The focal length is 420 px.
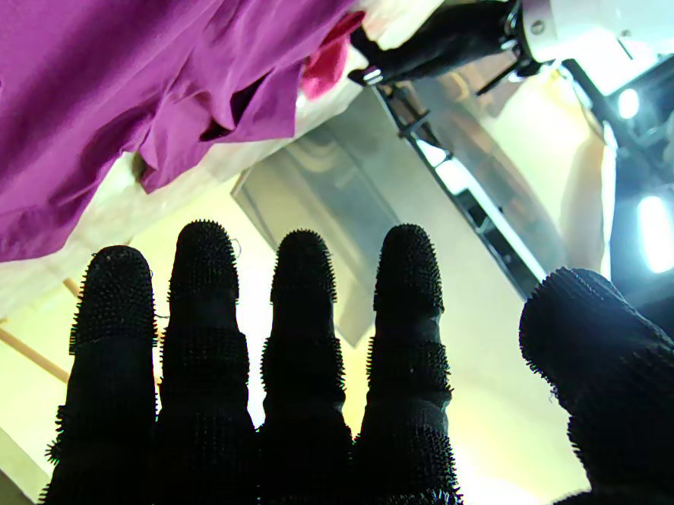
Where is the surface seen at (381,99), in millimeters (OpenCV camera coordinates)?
(112, -394, 1093)

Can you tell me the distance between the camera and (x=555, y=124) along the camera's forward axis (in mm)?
2291

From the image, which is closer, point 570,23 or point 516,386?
point 570,23

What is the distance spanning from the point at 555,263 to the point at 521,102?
930 millimetres

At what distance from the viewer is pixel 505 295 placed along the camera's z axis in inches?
45.07

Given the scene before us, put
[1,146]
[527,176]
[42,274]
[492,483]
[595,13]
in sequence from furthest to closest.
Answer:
[527,176] → [492,483] → [42,274] → [595,13] → [1,146]

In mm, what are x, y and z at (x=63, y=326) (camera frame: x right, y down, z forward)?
(-353, 96, 505)

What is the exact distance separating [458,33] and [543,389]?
982 mm

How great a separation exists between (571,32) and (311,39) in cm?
21.3

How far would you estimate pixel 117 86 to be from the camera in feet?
0.673

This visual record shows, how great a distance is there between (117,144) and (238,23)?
0.385ft

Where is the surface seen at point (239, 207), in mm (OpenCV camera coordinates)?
(-176, -80, 736)

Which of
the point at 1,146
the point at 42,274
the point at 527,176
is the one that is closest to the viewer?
the point at 1,146

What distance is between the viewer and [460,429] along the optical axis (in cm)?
87.5

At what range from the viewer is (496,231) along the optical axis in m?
1.479

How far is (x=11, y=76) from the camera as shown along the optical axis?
0.577 ft

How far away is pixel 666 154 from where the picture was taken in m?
1.124

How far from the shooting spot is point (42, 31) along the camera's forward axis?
0.558 feet

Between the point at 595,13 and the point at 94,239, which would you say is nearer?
the point at 595,13

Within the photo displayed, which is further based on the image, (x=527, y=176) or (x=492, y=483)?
(x=527, y=176)

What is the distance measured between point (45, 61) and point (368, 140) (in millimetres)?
879

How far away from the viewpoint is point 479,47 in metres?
0.415

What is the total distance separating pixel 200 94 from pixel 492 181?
4.806 feet
